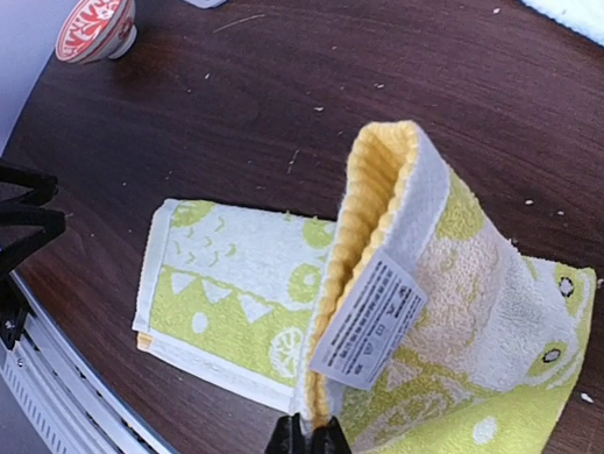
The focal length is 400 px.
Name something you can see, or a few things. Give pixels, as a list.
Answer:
- towel (424, 282)

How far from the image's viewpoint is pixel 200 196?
0.306 m

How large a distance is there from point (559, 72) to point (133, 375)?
0.402 meters

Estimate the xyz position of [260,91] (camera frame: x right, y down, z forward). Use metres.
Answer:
(-0.034, -0.110, 0.306)

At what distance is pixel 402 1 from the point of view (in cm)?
27.6

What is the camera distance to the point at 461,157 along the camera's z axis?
23.5cm

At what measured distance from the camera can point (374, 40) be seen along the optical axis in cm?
27.7

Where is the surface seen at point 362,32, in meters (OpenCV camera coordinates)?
(0.048, -0.153, 0.283)

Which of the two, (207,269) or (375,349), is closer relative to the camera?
(375,349)

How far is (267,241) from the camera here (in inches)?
10.49

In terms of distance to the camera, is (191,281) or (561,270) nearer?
(561,270)

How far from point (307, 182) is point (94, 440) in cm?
30.6

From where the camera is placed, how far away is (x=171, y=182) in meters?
0.322

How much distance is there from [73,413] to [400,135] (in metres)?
0.393

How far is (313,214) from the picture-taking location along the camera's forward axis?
0.870ft

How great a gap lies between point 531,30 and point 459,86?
78 mm

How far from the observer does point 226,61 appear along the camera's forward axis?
0.329m

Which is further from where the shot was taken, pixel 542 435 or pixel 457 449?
pixel 457 449
